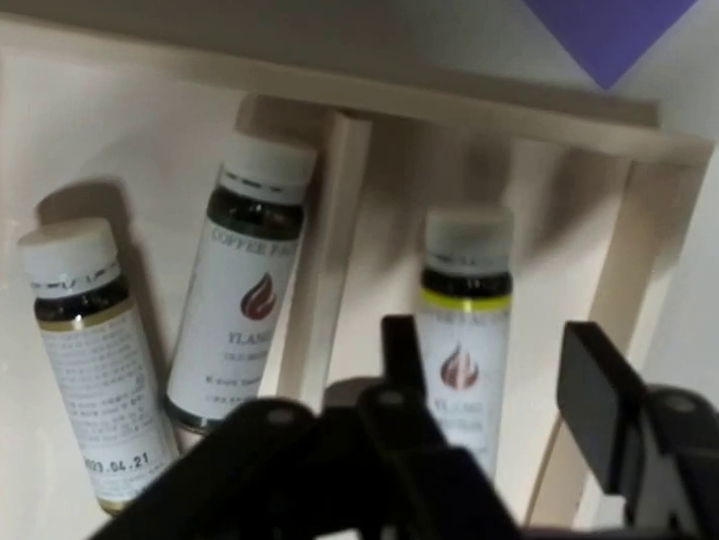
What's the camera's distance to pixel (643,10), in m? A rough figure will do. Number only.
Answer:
0.20
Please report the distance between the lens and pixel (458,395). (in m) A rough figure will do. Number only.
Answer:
0.19
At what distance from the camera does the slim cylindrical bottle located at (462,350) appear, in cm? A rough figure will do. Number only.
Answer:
18
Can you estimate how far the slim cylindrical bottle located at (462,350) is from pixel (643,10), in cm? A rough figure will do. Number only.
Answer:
10
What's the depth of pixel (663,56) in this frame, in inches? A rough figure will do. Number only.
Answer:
8
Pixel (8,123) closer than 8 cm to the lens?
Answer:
no
